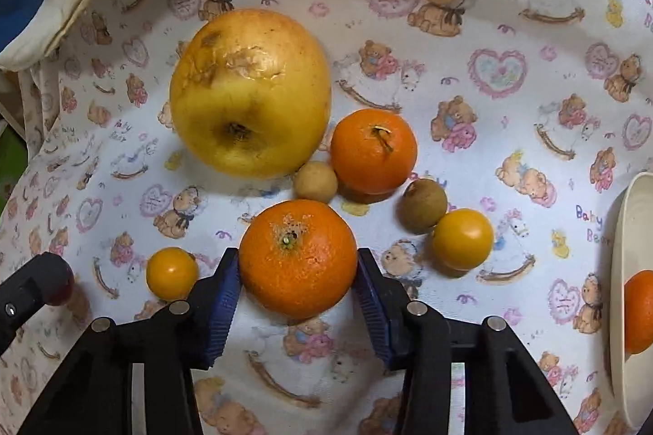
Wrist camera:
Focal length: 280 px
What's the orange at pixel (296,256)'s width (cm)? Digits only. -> 4.8
